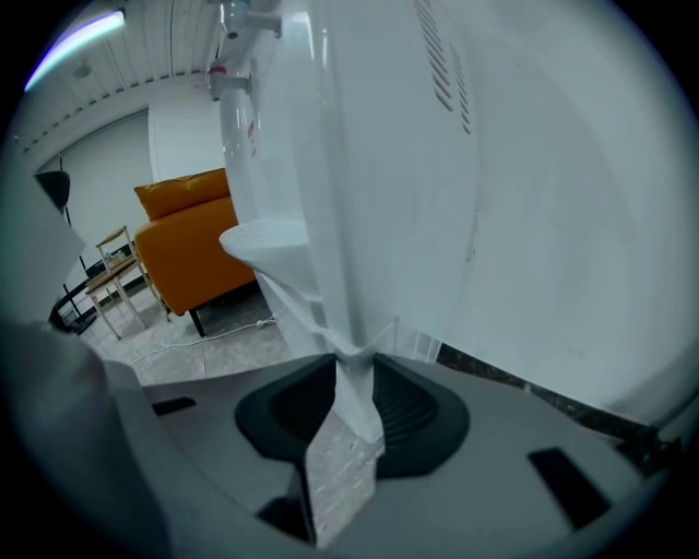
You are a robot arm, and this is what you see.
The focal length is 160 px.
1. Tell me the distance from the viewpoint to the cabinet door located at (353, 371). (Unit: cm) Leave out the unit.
10.1
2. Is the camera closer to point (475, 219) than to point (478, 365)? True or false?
true
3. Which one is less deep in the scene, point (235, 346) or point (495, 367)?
point (495, 367)
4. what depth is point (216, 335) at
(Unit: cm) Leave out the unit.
59.7
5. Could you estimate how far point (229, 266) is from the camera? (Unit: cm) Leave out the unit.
62.2
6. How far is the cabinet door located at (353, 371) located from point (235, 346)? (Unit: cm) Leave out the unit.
69.0
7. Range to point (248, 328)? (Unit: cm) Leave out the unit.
64.1
